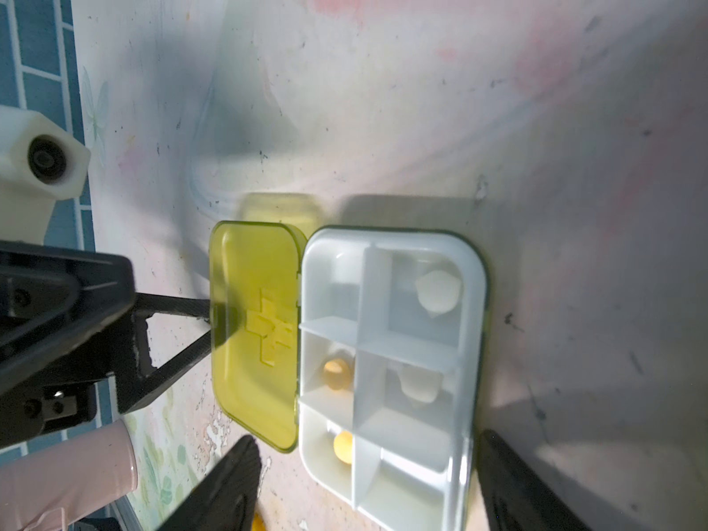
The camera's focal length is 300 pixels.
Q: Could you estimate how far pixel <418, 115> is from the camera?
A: Approximately 10 centimetres
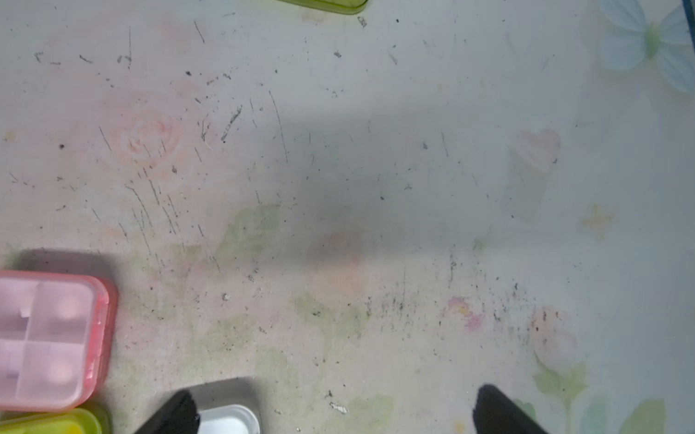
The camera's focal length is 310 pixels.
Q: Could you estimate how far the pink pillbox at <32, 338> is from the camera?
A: Approximately 17 centimetres
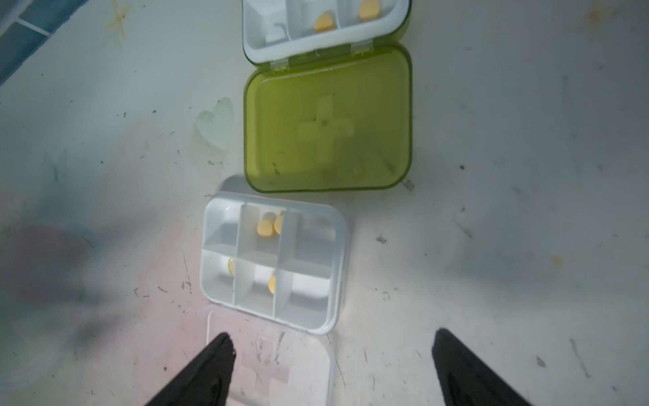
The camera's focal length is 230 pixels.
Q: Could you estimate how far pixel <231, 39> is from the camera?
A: Approximately 16 centimetres
